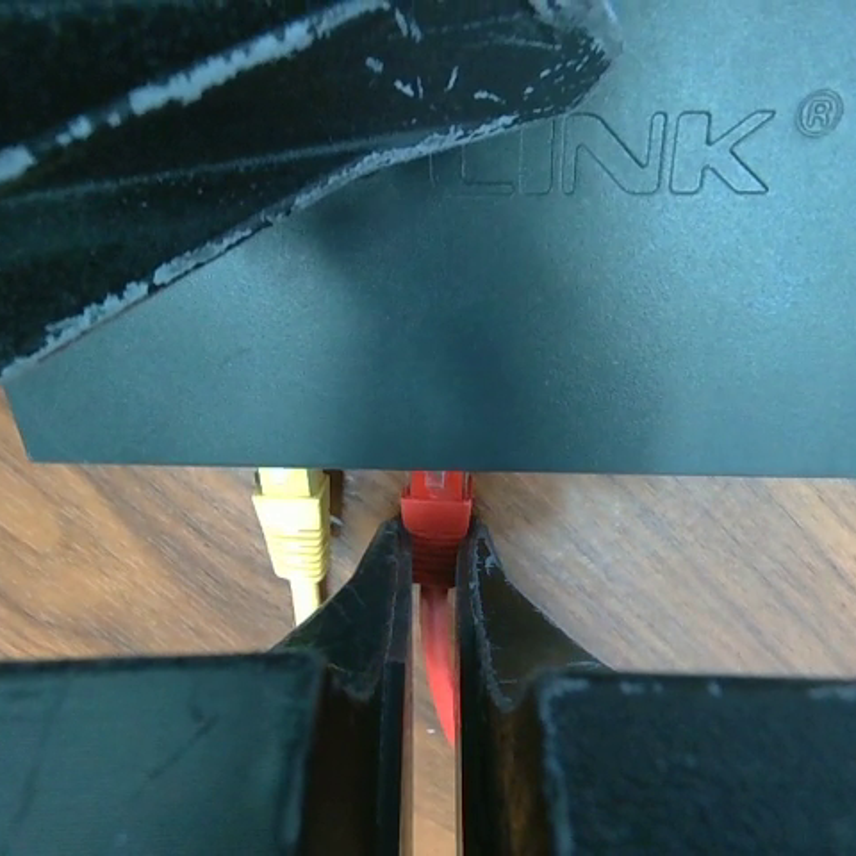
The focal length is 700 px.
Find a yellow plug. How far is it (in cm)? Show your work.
Pixel: (293, 498)
Edge pixels: (268, 546), (329, 546)
Size in pixels = 329 - 268 = 61 px
True size: about 1.2 cm
Distance = focal length * true size / size in pixels = 700 * 1.2 / 61 = 13.8 cm
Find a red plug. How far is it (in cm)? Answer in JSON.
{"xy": [436, 498], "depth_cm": 13.2}
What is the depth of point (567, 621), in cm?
16.0
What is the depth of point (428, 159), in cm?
9.2
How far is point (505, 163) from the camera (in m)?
0.092
